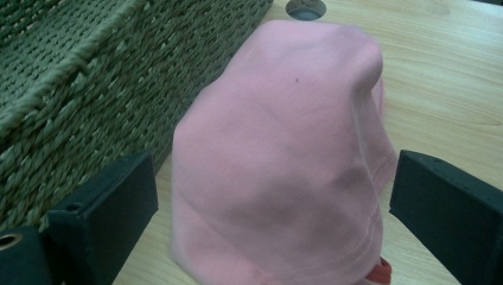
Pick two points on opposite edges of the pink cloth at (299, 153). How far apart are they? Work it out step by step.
Actual span ≈ 14.8 cm
Endpoints: (172, 152), (394, 154)
Span in the image = √((394 - 172)² + (154 - 152)²) = 222 px
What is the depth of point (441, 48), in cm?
27.1
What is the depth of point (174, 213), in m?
0.156
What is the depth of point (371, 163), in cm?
16.4
